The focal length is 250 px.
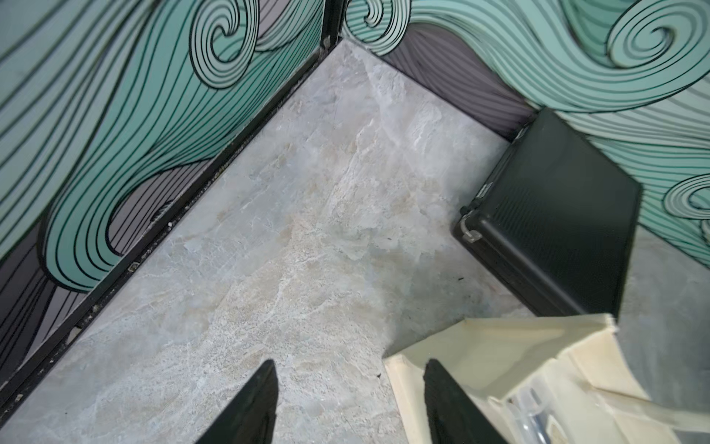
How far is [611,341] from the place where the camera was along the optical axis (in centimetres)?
17.3

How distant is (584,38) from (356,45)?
0.354 metres

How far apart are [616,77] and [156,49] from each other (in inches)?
23.83

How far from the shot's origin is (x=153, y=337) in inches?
9.55

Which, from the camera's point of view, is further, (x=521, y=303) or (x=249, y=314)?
(x=521, y=303)

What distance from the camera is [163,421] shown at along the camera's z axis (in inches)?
8.74

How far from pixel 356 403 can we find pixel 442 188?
301mm

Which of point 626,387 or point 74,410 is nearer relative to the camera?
point 626,387

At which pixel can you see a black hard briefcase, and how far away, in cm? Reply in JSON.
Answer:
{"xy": [550, 230], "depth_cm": 32.8}

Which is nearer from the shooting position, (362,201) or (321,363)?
(321,363)

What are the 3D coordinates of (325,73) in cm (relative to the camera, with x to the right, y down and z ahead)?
(-4.4, -25.0, 43.1)

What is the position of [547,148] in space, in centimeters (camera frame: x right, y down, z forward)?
(30.9, -11.6, 39.0)

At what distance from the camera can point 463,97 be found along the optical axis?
48.5 centimetres

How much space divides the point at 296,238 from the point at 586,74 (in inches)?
19.93

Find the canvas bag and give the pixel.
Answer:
(479, 354)

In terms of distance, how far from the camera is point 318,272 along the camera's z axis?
301 mm

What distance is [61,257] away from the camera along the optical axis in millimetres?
227

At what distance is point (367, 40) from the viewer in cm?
49.1

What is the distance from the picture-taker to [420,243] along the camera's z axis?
1.139ft
